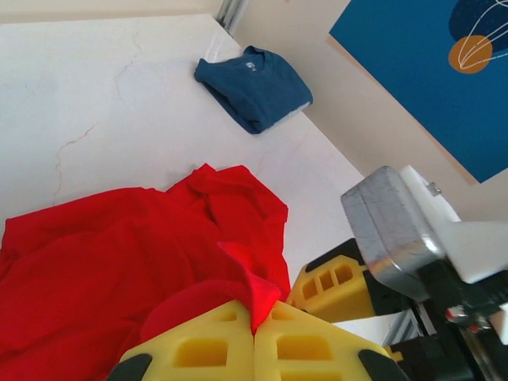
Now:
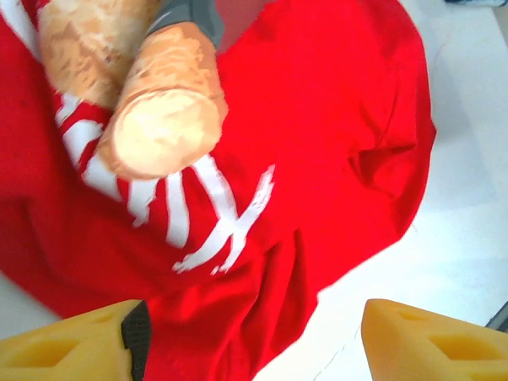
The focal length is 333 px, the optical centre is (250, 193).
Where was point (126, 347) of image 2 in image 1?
on the gripper
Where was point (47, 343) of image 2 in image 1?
on the gripper
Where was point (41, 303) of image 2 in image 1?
out of view
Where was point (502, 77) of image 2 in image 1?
[324, 166]
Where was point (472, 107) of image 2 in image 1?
[298, 212]
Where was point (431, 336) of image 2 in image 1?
on the gripper
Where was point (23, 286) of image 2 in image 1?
out of view
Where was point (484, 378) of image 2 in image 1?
on the gripper
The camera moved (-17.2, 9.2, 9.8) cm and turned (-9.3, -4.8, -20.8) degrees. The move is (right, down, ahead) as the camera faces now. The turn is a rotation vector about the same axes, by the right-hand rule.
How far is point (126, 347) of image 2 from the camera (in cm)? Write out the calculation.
Match in image 1: it moves with the camera, so can't triangulate
Depth ≈ 7.9 cm
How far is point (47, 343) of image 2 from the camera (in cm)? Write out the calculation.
Match in image 1: it moves with the camera, so can't triangulate
Depth ≈ 7.2 cm
